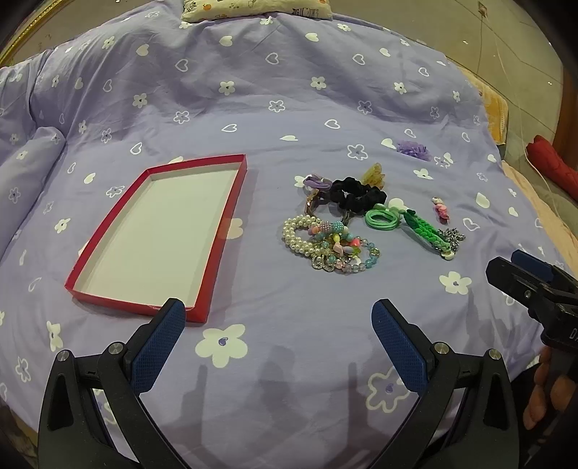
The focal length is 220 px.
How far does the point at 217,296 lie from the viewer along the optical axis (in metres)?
0.207

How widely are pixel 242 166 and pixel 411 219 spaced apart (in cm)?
26.3

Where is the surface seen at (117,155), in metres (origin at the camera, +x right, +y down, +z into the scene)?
(-0.407, -0.208, 0.428)

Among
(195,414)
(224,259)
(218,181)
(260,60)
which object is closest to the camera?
(195,414)

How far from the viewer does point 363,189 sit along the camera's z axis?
0.304m

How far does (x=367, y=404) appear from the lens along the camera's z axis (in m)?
0.120

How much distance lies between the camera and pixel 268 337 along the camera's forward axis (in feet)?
0.542

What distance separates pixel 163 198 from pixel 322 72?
1.697ft

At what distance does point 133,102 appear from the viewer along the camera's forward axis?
421 millimetres

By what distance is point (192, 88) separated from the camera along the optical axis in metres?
0.447

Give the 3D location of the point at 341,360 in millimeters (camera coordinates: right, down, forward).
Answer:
(48, 94, 149)

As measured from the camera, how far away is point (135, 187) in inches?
13.67

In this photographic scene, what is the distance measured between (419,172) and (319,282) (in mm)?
340

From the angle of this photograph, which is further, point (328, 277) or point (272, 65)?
point (272, 65)

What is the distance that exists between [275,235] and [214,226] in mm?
81

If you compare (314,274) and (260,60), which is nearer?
(314,274)

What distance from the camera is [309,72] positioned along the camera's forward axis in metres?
0.485
